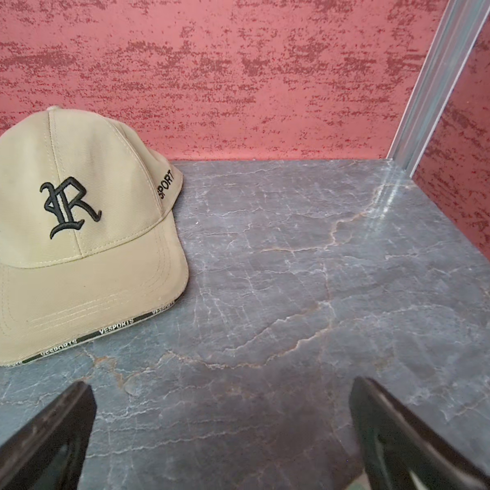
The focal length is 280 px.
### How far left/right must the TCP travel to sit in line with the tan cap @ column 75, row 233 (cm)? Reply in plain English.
Approximately 12.0 cm left.

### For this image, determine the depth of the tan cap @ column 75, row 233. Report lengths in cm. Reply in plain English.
Close to 22.7 cm.

